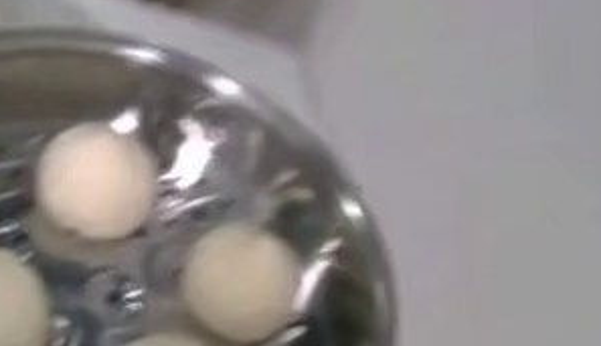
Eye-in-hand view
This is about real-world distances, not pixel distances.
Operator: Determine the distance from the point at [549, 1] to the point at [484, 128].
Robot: The distance is about 11.4 centimetres.
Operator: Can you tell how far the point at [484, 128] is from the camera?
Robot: Depth: 61.1 centimetres.
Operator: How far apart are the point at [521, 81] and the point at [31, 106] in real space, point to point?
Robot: Approximately 39.0 centimetres.
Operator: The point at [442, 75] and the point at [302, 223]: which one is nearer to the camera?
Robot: It looks like the point at [302, 223] is nearer.
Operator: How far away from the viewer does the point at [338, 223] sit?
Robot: Around 41.4 centimetres.
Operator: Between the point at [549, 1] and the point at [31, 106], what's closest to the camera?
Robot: It looks like the point at [31, 106] is nearer.
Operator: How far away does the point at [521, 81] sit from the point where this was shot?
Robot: 58.2 centimetres.
